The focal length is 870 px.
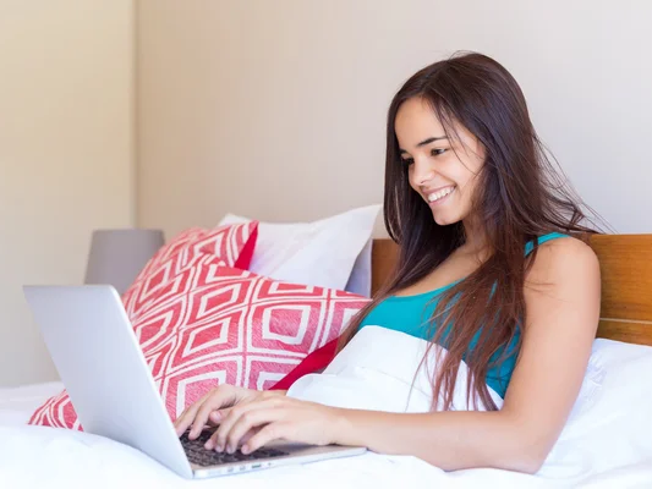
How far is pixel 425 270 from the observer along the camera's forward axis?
1.71 meters

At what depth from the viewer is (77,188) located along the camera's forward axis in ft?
12.5

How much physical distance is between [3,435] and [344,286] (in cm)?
116

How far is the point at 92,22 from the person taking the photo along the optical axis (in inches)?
152

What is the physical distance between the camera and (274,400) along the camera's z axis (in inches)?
45.5

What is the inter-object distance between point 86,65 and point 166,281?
2044 millimetres

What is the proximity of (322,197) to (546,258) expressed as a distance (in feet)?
4.10

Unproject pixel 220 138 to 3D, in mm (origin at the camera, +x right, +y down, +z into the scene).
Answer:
(-375, -377, 3122)

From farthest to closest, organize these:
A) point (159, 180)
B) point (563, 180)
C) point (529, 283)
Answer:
1. point (159, 180)
2. point (563, 180)
3. point (529, 283)

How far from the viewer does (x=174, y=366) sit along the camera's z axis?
5.52ft

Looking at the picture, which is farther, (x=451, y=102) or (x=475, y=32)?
(x=475, y=32)

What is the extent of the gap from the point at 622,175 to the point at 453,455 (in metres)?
0.71

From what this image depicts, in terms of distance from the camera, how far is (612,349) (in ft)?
4.67

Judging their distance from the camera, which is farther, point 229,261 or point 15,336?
point 15,336

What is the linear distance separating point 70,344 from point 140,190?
2729mm

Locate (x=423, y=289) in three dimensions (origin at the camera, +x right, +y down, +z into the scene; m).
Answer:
(0.18, 0.08, 1.65)

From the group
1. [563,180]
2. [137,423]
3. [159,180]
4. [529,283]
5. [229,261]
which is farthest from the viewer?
[159,180]

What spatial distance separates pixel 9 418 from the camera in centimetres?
185

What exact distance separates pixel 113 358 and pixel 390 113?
77 cm

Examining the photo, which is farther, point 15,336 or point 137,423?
point 15,336

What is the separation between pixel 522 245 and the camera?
143cm

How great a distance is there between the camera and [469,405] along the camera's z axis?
1308mm

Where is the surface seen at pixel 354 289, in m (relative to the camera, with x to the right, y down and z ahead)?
(0.07, 0.11, 2.22)
